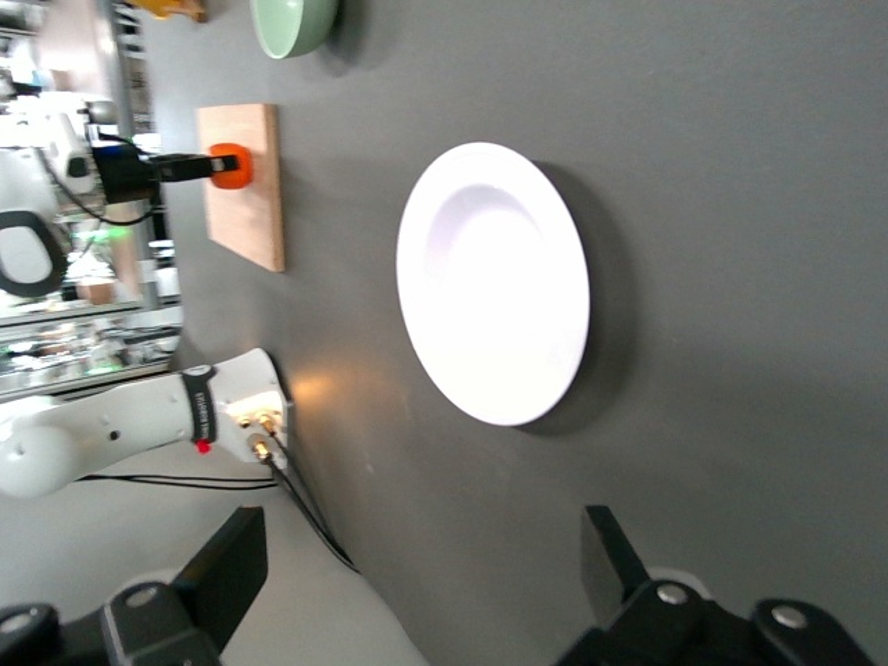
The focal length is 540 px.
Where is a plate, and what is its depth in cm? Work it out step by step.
Pixel: (491, 262)
Opposite edges: (493, 144), (493, 423)
Apparent size = 423 - 144 = 279 px
True size ≈ 21.3 cm
Distance from the camera = focal length * true size / apparent size = 540 * 21.3 / 279 = 41.2 cm
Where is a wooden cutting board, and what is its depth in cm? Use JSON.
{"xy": [244, 221], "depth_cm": 87.0}
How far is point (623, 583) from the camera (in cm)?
11.2
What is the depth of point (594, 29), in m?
0.336
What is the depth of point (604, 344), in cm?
37.6
